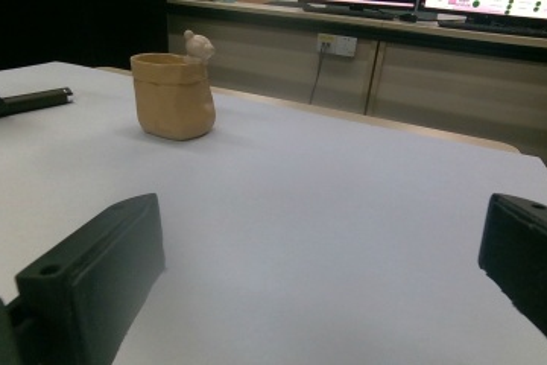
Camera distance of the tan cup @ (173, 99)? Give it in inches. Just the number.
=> 13.0
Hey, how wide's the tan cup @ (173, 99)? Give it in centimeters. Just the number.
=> 7.8
